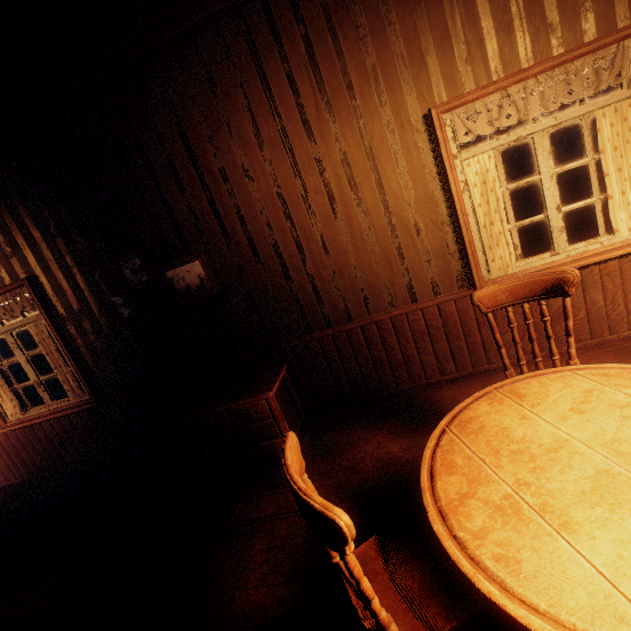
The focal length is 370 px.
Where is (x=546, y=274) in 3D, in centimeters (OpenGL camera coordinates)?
(139, 25, -218)

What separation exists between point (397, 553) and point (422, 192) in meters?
2.75

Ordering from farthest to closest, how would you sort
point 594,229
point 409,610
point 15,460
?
1. point 594,229
2. point 15,460
3. point 409,610

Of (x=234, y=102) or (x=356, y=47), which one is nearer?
(x=356, y=47)

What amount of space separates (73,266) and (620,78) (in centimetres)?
524

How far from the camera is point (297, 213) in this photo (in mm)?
3454

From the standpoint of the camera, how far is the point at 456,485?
1508mm

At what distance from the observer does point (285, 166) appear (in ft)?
10.9

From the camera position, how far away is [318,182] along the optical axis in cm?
334

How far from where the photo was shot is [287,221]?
3495 millimetres

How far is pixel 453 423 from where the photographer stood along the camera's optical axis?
186 cm

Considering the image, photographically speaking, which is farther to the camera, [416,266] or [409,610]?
[416,266]

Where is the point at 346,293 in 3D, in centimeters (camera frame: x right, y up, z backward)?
(32, 23, -364)

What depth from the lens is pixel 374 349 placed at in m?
3.75

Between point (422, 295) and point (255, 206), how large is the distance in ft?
5.98

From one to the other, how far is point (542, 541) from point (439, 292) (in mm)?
2543

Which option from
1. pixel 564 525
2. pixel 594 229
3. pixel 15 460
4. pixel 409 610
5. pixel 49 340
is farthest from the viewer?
pixel 594 229

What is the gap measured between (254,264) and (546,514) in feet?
10.00

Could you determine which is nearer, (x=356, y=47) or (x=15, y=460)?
(x=356, y=47)

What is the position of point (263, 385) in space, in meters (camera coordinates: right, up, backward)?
(-0.49, -0.66, -3.48)

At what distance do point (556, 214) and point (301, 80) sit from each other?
248cm

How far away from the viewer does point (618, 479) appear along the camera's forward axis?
1.29 metres

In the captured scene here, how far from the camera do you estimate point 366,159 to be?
3.22 m
